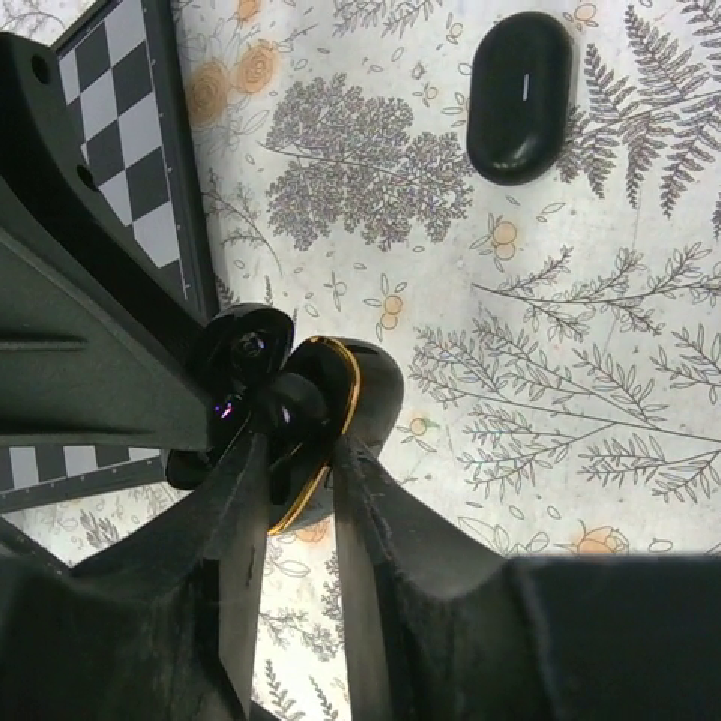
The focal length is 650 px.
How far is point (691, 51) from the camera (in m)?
0.23
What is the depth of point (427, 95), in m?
0.30
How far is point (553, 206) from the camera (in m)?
0.26
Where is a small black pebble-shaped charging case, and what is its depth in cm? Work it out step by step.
Position in the image: (520, 75)
Endpoints: (469, 94), (568, 101)
Size in pixels = sqrt((568 - 469)^2 + (101 - 94)^2) = 99 px
Actual size ≈ 3.9 cm
Distance from the camera = focal length * actual size / size in pixels = 650 * 3.9 / 99 = 25.6 cm
